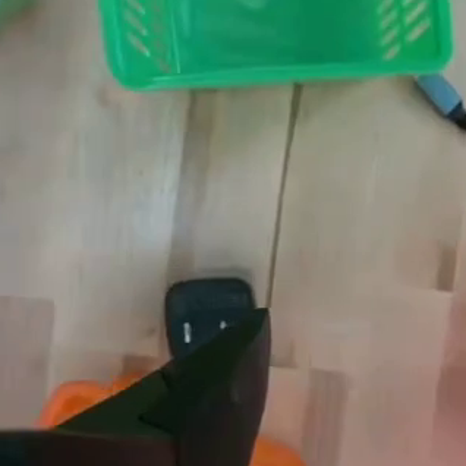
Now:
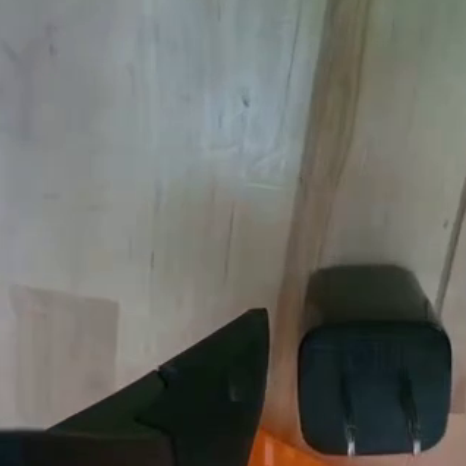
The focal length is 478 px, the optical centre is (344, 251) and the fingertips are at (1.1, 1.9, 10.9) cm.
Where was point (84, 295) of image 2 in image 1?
[30, 297]
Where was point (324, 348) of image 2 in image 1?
[179, 297]
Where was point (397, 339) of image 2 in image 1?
[222, 290]
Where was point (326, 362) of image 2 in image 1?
[181, 305]
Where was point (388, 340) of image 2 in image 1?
[216, 291]
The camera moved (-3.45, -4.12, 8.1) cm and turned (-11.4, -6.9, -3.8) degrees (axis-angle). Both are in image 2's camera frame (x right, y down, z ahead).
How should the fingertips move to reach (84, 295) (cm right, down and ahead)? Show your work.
Match in image 1: (30, 297)
Lens distortion: small
Without the rotation = (30, 297) rotated by (11.4, 6.9, 3.8) degrees = (106, 184)
Shift in y = 184 - 295 = -111 px
Pixels from centre = 184 - 251 = -67 px
Depth = (focal length * move down - pixels from centre * move ahead) / shift = (478 * (-4.12) - (-67) * 8.1) / (-111) = (-1969.36 - (-542.7)) / (-111) = -1426.66 / (-111) = 12.9 cm
Right of the camera = (x - centre x) * depth / focal length = (84 - 344) * 12.9 / 478 = -7.0 cm
Down from the camera = (y - centre y) * depth / focal length = (295 - 251) * 12.9 / 478 = 1.2 cm
Offset = (right, down, depth) - fingertips = (-7.0, 1.2, 12.9) - (1.1, 1.9, 10.9) = (-8.1, -0.7, 2.0) cm
Between the fingers? no
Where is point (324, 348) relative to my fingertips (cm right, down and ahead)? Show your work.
Match in image 1: (179, 297)
Lens distortion: small
Without the rotation = (179, 297) rotated by (11.4, 6.9, 3.8) degrees = (241, 193)
Shift in y = 193 - 348 = -155 px
Pixels from centre = 193 - 251 = -58 px
Depth = (focal length * move down - pixels from centre * move ahead) / shift = (478 * (-4.12) - (-58) * 8.1) / (-155) = (-1969.36 - (-469.8)) / (-155) = -1499.56 / (-155) = 9.7 cm
Right of the camera = (x - centre x) * depth / focal length = (324 - 344) * 9.7 / 478 = -0.4 cm
Down from the camera = (y - centre y) * depth / focal length = (348 - 251) * 9.7 / 478 = 2.0 cm
Offset = (right, down, depth) - fingertips = (-0.4, 2.0, 9.7) - (1.1, 1.9, 10.9) = (-1.5, 0.1, -1.2) cm
Between the fingers? yes
